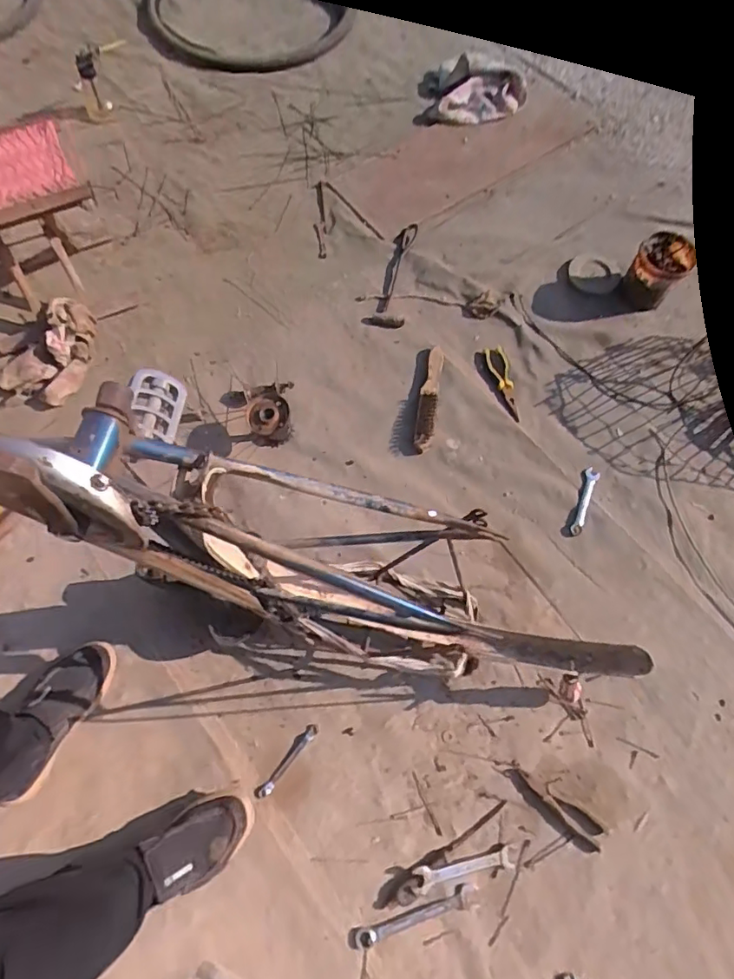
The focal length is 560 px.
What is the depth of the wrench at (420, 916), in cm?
87.6
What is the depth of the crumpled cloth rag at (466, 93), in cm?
133.9
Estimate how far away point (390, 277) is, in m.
1.254
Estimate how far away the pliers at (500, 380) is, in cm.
118.9
